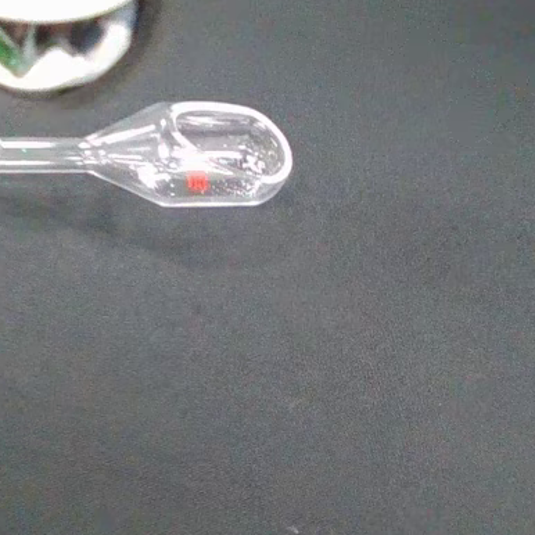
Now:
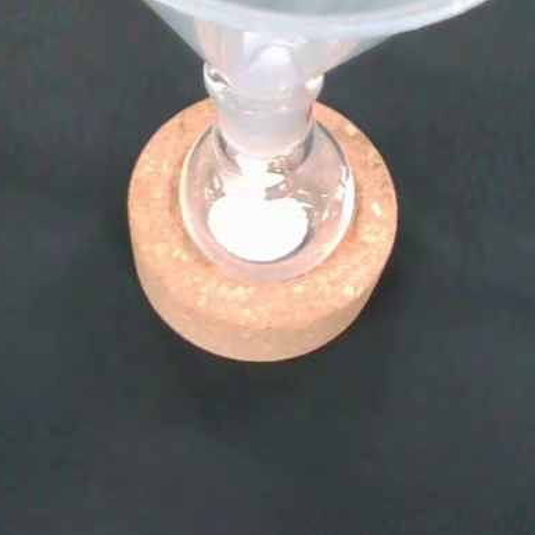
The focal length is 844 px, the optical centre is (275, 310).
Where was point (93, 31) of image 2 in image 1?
out of view
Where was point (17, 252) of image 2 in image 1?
out of view
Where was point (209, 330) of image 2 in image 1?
out of view
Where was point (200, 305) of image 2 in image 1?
out of view
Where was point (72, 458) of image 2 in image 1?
out of view
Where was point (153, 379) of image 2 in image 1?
out of view
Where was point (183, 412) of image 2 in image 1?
out of view
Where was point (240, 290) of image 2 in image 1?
out of view
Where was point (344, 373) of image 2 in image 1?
out of view
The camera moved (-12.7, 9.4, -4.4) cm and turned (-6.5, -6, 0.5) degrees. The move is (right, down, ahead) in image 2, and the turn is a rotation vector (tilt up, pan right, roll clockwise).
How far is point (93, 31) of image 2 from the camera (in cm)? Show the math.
In image 1: out of view, so can't triangulate
Depth ≈ 29.9 cm
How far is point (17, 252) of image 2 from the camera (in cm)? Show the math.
In image 1: out of view, so can't triangulate
Depth ≈ 26.5 cm
